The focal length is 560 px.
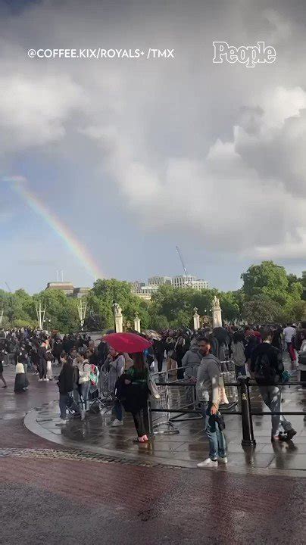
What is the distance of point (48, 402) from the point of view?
1669cm

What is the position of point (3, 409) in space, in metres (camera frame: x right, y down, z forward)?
(-4.12, 3.76, 15.48)

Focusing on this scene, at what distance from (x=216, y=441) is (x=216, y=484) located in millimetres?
1043

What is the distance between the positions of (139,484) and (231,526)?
209 centimetres

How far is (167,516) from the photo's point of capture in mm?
6215

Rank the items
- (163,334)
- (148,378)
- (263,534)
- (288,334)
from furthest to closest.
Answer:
(163,334)
(288,334)
(148,378)
(263,534)

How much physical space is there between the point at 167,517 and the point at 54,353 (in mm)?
22210

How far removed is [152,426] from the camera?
426 inches

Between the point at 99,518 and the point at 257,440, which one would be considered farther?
the point at 257,440

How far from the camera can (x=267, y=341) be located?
9781 millimetres

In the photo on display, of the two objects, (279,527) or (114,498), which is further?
(114,498)

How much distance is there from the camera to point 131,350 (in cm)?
1041

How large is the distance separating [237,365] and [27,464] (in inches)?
341

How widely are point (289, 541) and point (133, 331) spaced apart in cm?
958

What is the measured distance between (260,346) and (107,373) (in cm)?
538

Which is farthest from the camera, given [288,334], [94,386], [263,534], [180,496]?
[288,334]

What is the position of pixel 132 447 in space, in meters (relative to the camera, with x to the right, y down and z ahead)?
(-0.35, 3.09, 9.92)

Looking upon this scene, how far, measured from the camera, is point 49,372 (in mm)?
23859

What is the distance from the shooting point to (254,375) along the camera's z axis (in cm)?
945

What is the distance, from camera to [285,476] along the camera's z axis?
294 inches

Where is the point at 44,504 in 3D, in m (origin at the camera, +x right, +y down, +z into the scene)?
(-1.32, 2.82, 6.85)

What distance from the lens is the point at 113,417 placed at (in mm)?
13109

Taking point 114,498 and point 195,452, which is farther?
point 195,452
